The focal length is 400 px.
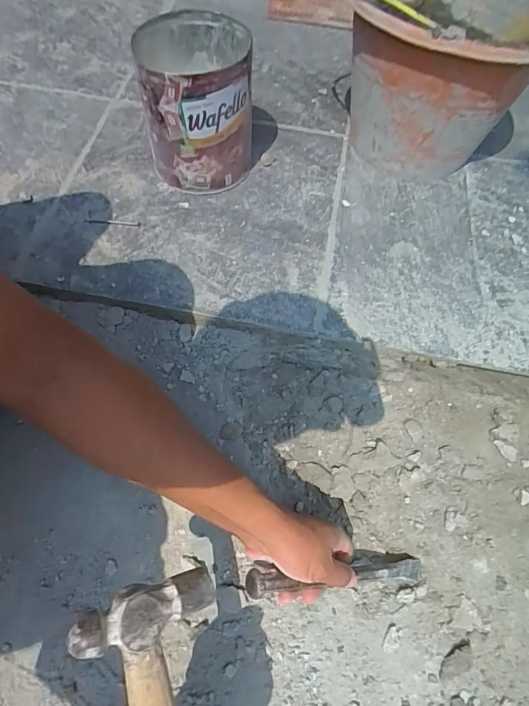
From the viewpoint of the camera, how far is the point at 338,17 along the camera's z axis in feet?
2.86

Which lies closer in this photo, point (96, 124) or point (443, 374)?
point (443, 374)

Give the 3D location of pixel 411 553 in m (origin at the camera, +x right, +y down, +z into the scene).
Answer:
(0.177, 0.244, 0.473)

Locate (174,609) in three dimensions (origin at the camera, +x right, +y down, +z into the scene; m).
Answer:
(-0.064, 0.182, 0.270)

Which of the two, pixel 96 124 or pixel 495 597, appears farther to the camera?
pixel 96 124

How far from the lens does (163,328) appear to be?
1.753 ft

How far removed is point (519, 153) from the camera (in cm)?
72.0

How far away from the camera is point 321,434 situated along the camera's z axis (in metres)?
0.53

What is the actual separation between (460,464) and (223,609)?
0.36 metres

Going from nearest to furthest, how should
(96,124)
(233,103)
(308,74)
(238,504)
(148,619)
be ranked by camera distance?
(148,619), (238,504), (233,103), (96,124), (308,74)

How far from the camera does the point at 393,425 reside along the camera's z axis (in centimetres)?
55.6

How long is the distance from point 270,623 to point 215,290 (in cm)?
40.0

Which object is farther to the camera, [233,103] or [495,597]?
[233,103]

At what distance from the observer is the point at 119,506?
45.1 cm

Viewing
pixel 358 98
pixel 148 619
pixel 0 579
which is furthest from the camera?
pixel 358 98

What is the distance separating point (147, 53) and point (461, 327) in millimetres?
555

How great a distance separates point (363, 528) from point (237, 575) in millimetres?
160

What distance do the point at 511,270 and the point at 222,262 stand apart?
0.40m

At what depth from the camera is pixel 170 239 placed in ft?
1.89

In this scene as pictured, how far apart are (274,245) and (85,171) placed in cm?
32.6

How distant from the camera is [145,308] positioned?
0.52 metres

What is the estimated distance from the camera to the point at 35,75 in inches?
29.86

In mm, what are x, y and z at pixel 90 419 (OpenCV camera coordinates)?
(-132, 51, 298)
